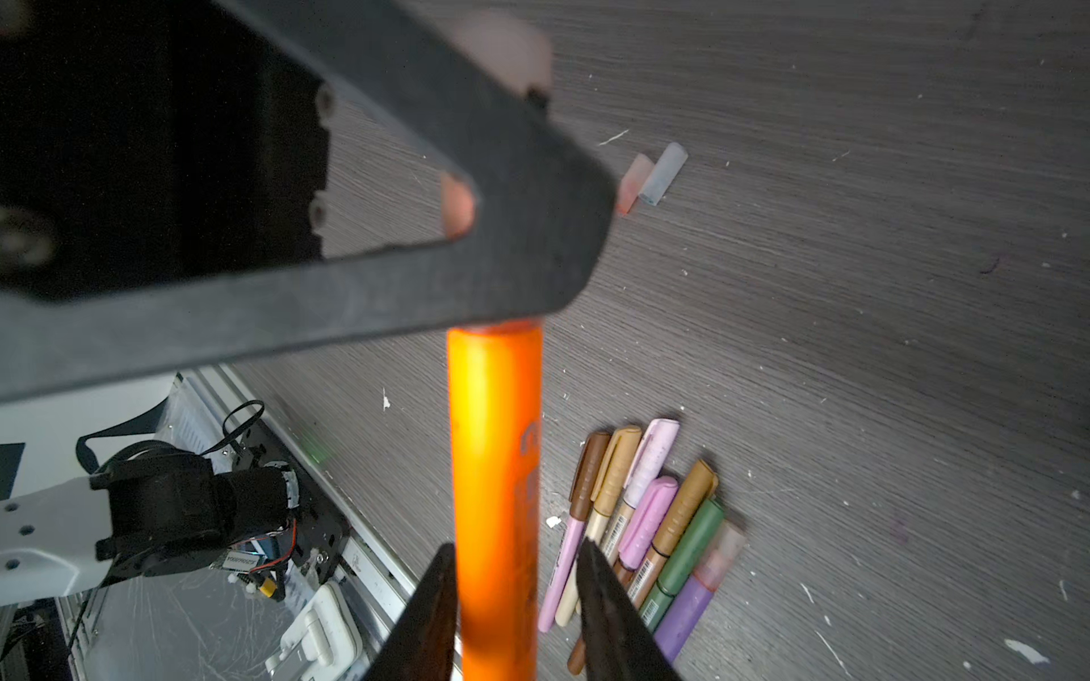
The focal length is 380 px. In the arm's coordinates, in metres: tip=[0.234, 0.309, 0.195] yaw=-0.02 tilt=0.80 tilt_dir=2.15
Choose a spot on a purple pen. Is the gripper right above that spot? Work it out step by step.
Purple pen: at (687, 608)
Where the gripper would land: (653, 471)
Error right in the picture ≈ 0.014 m
Error up in the picture ≈ -0.071 m
Picture right, in the arm's axes = (cos(yaw), sin(yaw)) = (cos(-0.02), sin(-0.02)) = (1.000, -0.020)
Picture up, in the arm's axes = (-sin(yaw), cos(yaw)) = (0.020, 1.000)
Move = error right × picture right + error up × picture up = 0.014 × (1.000, -0.020) + (-0.071) × (0.020, 1.000) = (0.013, -0.071) m
New position = tip + move = (0.234, 0.309) + (0.013, -0.071) = (0.247, 0.238) m
Distance to move = √(0.013² + (-0.071)²) = 0.072 m
Lined up (within 0.02 m)? 0.072 ≥ 0.02, so no
